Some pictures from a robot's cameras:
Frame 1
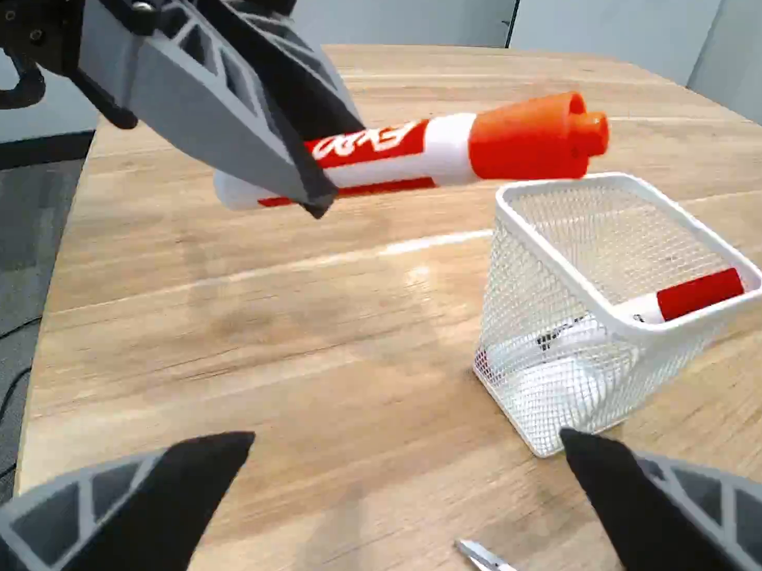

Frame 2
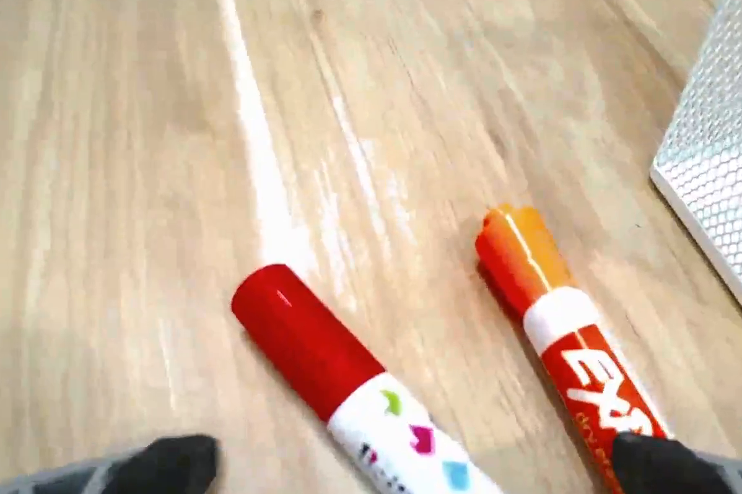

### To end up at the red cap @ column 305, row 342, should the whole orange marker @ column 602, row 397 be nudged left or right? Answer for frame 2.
Left.

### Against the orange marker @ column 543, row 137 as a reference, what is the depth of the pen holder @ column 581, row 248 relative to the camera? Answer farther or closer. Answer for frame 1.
Farther.

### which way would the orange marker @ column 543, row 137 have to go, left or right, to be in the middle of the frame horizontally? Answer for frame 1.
Left.

